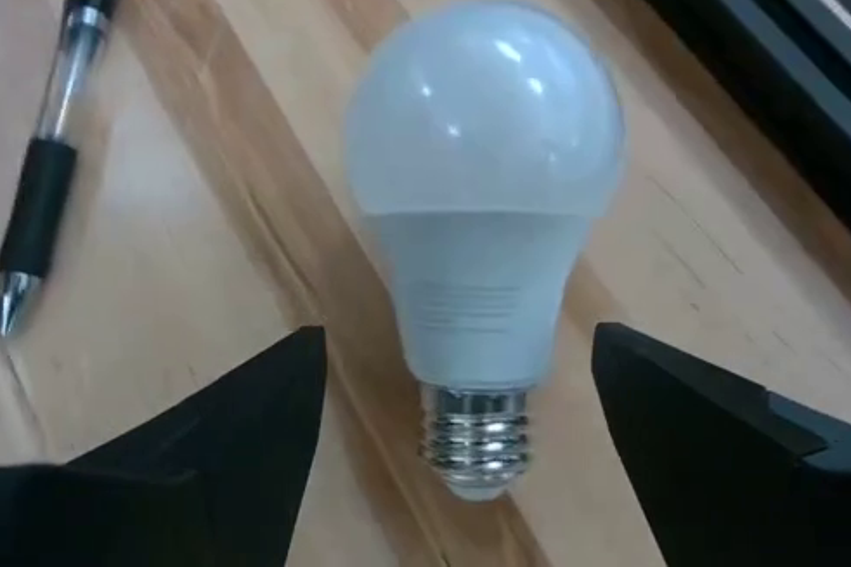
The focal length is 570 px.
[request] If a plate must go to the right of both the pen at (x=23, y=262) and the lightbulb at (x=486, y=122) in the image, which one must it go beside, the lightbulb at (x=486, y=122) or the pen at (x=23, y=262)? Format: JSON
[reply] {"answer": "the lightbulb"}
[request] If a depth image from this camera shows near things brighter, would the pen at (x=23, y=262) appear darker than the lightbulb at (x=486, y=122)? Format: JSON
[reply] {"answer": "yes"}
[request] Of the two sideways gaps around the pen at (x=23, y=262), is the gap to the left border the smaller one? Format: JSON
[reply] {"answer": "yes"}
